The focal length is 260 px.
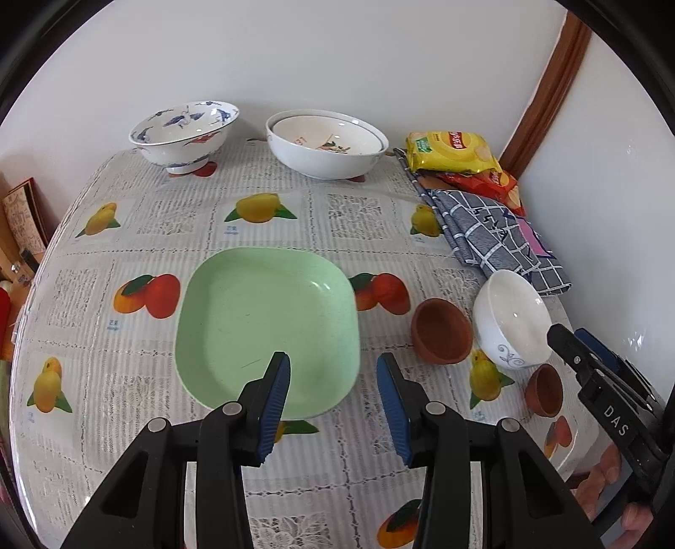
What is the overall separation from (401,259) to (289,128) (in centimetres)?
30.1

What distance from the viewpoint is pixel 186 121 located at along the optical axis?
1.098 ft

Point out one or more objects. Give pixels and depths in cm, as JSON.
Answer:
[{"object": "green plate", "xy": [266, 321], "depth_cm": 22.0}, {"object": "table", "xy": [127, 422], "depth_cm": 15.0}]

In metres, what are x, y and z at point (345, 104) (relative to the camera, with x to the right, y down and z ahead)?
(0.024, -0.371, 0.410)

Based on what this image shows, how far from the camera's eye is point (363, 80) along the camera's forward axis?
369 millimetres

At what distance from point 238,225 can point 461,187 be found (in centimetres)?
42.5

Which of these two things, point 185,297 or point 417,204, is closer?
point 185,297

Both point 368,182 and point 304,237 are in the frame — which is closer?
point 304,237

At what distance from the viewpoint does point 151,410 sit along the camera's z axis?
0.165 metres

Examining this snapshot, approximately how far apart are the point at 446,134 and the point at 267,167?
345 millimetres

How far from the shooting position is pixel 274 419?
0.083m

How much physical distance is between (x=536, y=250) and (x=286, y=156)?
461 mm

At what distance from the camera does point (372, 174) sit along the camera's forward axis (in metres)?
0.418

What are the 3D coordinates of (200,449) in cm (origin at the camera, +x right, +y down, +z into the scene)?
(-3.7, 4.3, 5.6)

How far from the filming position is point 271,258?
0.756 feet

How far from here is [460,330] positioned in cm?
24.7

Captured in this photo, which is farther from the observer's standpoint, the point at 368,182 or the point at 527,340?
the point at 368,182

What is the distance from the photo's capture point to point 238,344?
0.666 feet
